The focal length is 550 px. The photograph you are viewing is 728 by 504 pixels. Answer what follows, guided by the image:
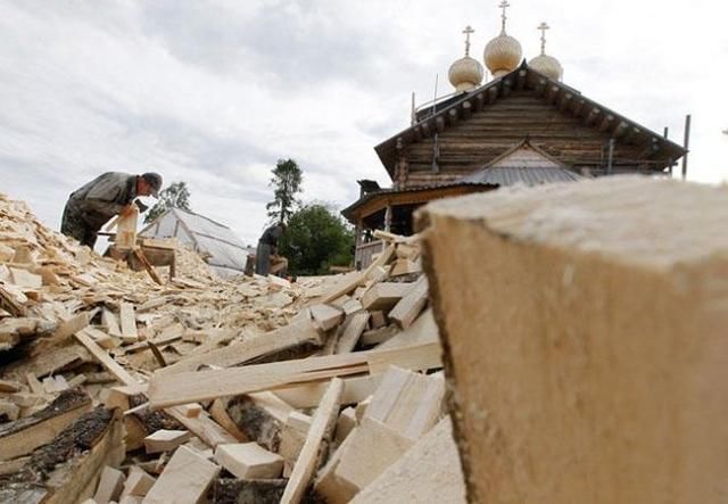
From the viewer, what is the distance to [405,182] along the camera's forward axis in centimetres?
1795

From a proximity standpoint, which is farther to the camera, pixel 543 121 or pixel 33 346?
pixel 543 121

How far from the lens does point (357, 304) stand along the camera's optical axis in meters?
3.75

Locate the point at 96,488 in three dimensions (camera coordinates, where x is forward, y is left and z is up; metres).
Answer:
(2.44, 1.19, -1.05)

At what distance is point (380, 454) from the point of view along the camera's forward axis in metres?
1.78

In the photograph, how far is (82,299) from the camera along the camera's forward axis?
5.82 metres

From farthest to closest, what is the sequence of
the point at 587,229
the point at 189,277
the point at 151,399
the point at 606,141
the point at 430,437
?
1. the point at 606,141
2. the point at 189,277
3. the point at 151,399
4. the point at 430,437
5. the point at 587,229

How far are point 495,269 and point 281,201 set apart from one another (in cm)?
4902

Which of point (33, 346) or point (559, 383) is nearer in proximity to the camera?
point (559, 383)

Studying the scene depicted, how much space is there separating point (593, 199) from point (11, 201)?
11.2 metres

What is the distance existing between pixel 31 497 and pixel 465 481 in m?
1.96

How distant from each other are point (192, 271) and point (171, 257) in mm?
2049

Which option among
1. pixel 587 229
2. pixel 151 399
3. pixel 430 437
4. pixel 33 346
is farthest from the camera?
pixel 33 346

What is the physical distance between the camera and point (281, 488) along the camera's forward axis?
6.54 ft

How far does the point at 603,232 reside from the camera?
457mm

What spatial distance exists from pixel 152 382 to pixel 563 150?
56.1 feet

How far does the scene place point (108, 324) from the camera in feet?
16.9

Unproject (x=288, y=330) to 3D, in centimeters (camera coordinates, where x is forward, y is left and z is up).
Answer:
(341, 47, -49)

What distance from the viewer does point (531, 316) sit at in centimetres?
54

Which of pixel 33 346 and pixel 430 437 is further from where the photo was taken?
pixel 33 346

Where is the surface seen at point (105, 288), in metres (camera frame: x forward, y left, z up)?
(7.01, 3.30, -0.46)

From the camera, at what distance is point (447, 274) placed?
67cm

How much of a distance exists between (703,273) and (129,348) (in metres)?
4.95
